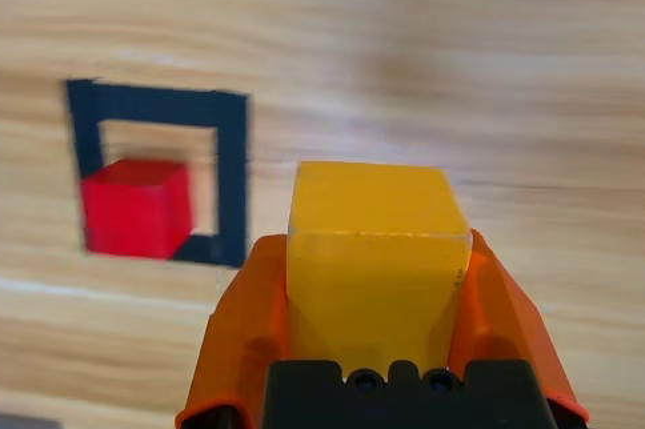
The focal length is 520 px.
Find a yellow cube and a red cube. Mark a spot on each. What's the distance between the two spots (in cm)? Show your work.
Yellow cube: at (377, 232), depth: about 11.4 cm
Red cube: at (137, 212), depth: about 25.8 cm
Offset across the image: about 10.9 cm
Depth offset = 25.8 - 11.4 = 14.4 cm
Distance = sqrt(offset across the image^2 + depth offset^2) = sqrt(10.9^2 + 14.4^2) = 18.1 cm
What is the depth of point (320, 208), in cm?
12.1
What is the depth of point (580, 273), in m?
0.282
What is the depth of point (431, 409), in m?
0.074
